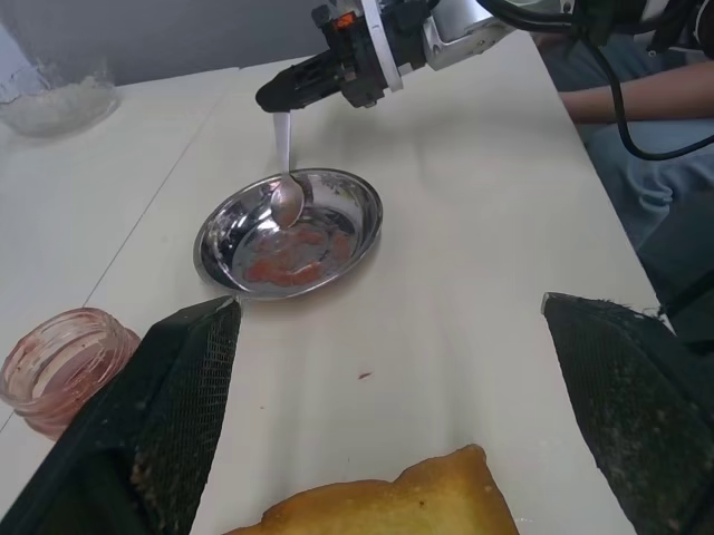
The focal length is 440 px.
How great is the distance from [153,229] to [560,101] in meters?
0.406

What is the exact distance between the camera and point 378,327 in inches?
10.80

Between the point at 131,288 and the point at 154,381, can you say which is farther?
the point at 131,288

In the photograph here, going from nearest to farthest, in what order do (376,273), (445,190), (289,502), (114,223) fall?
(289,502) → (376,273) → (445,190) → (114,223)

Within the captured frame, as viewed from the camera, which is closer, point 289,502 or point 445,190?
point 289,502

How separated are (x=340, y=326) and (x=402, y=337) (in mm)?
40

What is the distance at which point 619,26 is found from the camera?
0.278 metres

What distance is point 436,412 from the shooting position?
23.0cm

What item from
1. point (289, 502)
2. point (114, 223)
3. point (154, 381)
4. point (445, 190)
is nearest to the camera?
point (154, 381)

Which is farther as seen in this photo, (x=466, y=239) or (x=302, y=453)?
(x=466, y=239)

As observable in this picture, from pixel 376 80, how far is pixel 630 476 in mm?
316

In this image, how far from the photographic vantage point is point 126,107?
643 mm

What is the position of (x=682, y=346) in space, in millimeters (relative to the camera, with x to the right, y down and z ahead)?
(50, 11, 66)

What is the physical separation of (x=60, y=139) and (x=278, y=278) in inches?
19.66

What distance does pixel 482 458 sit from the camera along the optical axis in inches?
7.49

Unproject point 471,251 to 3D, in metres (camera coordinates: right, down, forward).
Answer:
(0.080, -0.014, 0.303)

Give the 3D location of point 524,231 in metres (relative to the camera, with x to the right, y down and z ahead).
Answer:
(0.119, -0.028, 0.307)

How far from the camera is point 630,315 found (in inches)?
2.97

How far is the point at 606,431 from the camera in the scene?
77 millimetres

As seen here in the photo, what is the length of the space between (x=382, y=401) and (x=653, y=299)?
169mm

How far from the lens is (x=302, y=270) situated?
0.314 m

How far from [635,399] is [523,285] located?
0.215 meters

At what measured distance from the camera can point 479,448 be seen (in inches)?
7.70
